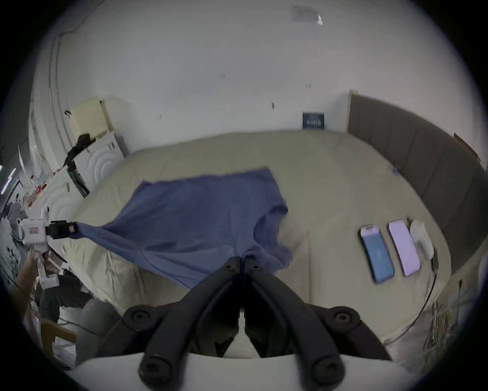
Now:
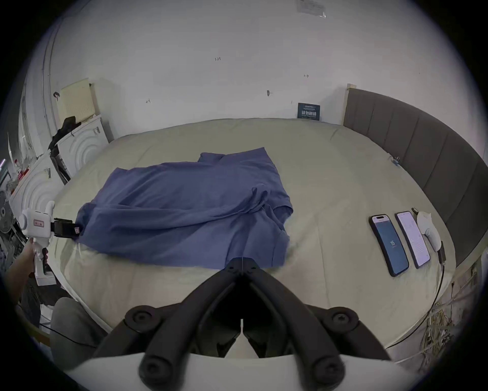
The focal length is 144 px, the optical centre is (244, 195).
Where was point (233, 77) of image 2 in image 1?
[239, 92]
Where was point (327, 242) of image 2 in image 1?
[316, 250]
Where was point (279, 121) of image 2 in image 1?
[285, 133]
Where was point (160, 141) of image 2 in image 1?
[175, 158]
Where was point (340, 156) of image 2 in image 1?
[339, 169]
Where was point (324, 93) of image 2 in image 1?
[327, 101]
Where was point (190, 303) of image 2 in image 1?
on the gripper
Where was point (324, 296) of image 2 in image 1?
[310, 294]
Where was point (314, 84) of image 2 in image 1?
[316, 93]
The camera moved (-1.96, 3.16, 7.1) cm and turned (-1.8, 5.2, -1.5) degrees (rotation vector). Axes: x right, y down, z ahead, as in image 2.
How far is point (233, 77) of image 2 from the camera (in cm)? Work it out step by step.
Match in image 1: (239, 92)
Lens distortion: too large to triangulate
Depth by eye ≈ 77.7 cm
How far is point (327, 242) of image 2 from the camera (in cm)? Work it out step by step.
Match in image 1: (316, 250)
Lens distortion: too large to triangulate
Depth by eye ≈ 22.6 cm
